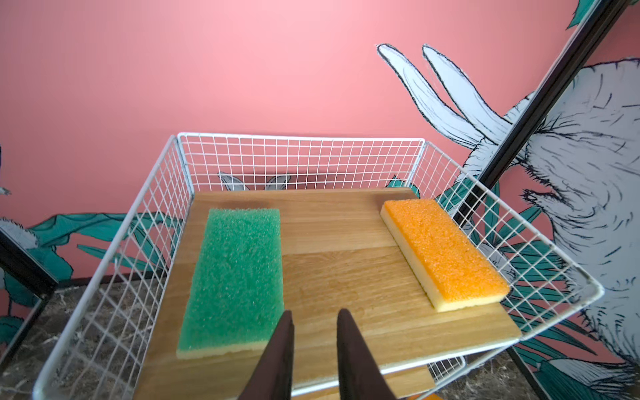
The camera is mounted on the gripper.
1. Which side of the frame, right or left, holds the orange sponge @ (461, 281)?
right
2. If a marble started at the orange sponge @ (461, 281) and rolled straight toward the left edge of the photo, would it cross the photo's centre line?
yes
